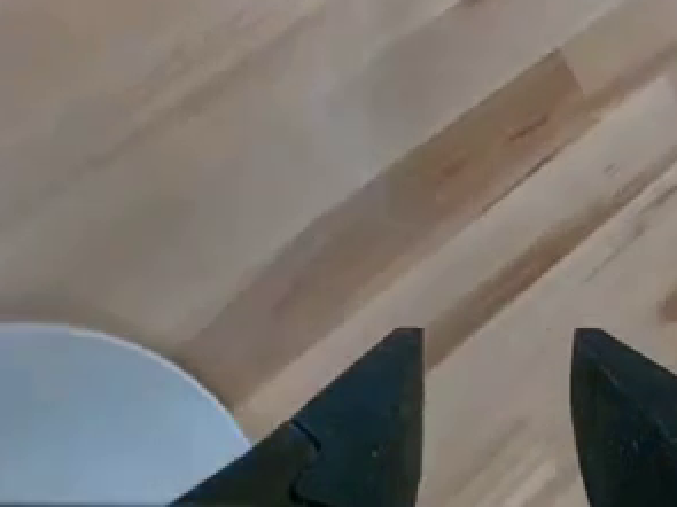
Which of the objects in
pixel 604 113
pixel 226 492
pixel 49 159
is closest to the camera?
pixel 226 492

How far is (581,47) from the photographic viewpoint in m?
0.353

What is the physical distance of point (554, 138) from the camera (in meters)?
0.353

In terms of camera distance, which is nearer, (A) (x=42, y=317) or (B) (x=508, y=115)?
(A) (x=42, y=317)

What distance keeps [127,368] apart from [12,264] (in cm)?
5.6

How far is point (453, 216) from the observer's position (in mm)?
341

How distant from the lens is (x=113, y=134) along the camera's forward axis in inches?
11.74

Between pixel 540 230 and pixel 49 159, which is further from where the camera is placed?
pixel 540 230

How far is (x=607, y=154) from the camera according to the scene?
363 mm

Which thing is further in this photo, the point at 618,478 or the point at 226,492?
the point at 618,478

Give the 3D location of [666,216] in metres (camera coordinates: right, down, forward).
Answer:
(0.174, -0.019, 0.376)

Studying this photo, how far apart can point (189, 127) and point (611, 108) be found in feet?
0.675

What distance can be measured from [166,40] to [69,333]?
118 millimetres

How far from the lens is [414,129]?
33.2 cm

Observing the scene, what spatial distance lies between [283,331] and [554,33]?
0.627 feet

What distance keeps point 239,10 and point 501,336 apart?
0.188 meters

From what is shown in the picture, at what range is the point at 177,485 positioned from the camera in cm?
31.0

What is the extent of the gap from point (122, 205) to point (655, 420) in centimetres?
25.8

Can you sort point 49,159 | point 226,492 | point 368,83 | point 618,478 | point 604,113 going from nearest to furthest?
point 226,492 → point 618,478 → point 49,159 → point 368,83 → point 604,113

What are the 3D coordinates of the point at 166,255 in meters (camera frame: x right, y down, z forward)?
(-0.067, 0.001, 0.307)

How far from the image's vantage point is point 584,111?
35.7 cm

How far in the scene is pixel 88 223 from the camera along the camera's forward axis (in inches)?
11.75

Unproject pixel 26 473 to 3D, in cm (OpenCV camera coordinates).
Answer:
(-11.5, 8.2, 29.6)
